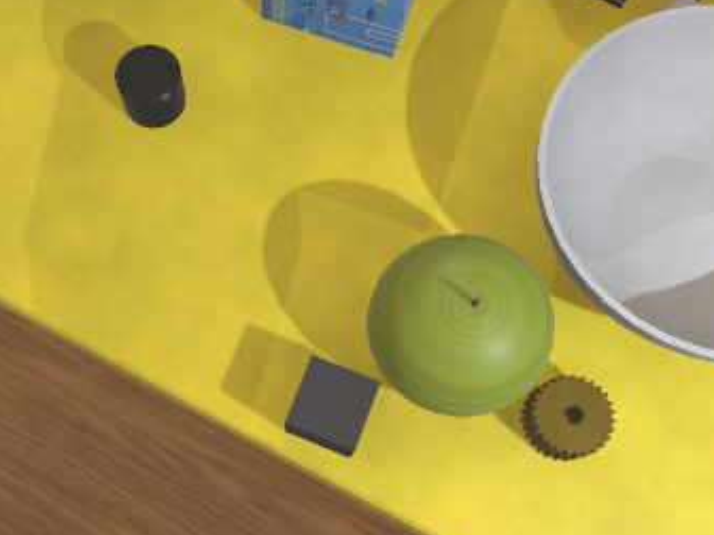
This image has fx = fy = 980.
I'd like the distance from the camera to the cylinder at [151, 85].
42.3 centimetres
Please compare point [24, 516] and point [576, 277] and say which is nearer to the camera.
point [576, 277]
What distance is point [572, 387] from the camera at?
40.7 centimetres
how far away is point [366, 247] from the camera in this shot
43.9 centimetres
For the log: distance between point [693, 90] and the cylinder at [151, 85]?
23.8 centimetres
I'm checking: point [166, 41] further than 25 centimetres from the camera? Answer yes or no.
yes
